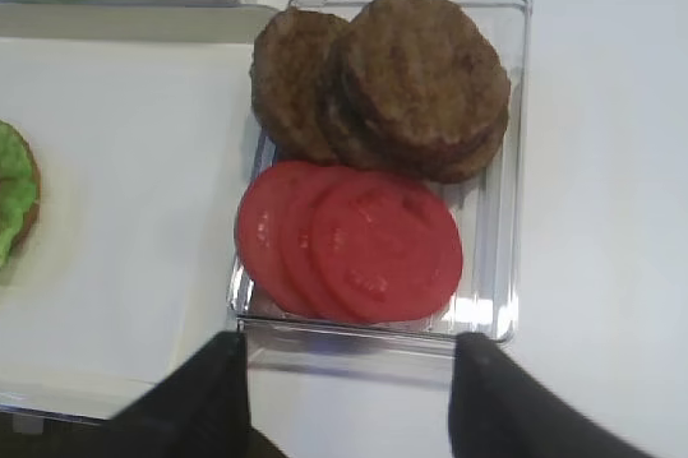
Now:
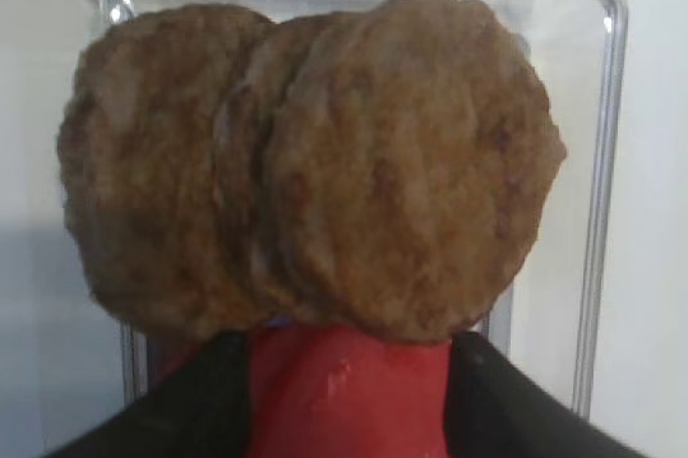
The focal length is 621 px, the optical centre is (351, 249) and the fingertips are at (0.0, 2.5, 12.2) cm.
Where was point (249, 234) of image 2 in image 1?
[330, 92]
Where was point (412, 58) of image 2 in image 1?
[414, 8]
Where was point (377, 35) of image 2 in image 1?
out of view
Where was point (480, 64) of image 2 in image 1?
[453, 25]
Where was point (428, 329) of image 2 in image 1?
[417, 133]
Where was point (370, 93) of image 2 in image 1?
[391, 16]
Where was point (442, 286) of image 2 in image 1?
[427, 116]
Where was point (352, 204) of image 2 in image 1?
[378, 55]
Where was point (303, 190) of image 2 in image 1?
[353, 39]
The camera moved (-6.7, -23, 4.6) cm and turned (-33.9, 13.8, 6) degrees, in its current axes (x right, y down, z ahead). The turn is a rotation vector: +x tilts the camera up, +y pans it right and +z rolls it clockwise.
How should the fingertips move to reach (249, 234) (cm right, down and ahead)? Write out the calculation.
In image 1: (330, 92)
Lens distortion: small
Corrected for the turn = (330, 92) rotated by (33.9, -13.8, -6) degrees = (72, -456)
Shift in y = -456 − 234 = -690 px
Pixels from centre = -456 − 249 = -705 px
Depth = (focal length × move down − pixels from centre × move ahead) ÷ shift = (621 × (-23) − (-705) × 4.6) ÷ (-690) = (-14283 − (-3243)) ÷ (-690) = -11040 ÷ (-690) = 16.0 cm
Right of the camera = (x − centre x) × depth ÷ focal length = (249 − 351) × 16.0 ÷ 621 = -2.6 cm
Down from the camera = (y − centre y) × depth ÷ focal length = (234 − 249) × 16.0 ÷ 621 = -0.4 cm
From the fingertips = (right, down, depth) − fingertips = (-2.6, -0.4, 16.0) − (0.0, 2.5, 12.2) = (-2.6, -2.9, 3.8) cm
Between the fingers? no
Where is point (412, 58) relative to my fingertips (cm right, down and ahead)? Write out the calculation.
In image 1: (414, 8)
Lens distortion: small
Corrected for the turn = (414, 8) rotated by (33.9, -13.8, -6) degrees = (179, -652)
Shift in y = -652 − 58 = -710 px
Pixels from centre = -652 − 249 = -901 px
Depth = (focal length × move down − pixels from centre × move ahead) ÷ shift = (621 × (-23) − (-901) × 4.6) ÷ (-710) = (-14283 − (-4144.6)) ÷ (-710) = -10138.4 ÷ (-710) = 14.3 cm
Right of the camera = (x − centre x) × depth ÷ focal length = (412 − 351) × 14.3 ÷ 621 = 1.4 cm
Down from the camera = (y − centre y) × depth ÷ focal length = (58 − 249) × 14.3 ÷ 621 = -4.4 cm
From the fingertips = (right, down, depth) − fingertips = (1.4, -4.4, 14.3) − (0.0, 2.5, 12.2) = (1.4, -6.9, 2.1) cm
Between the fingers? no
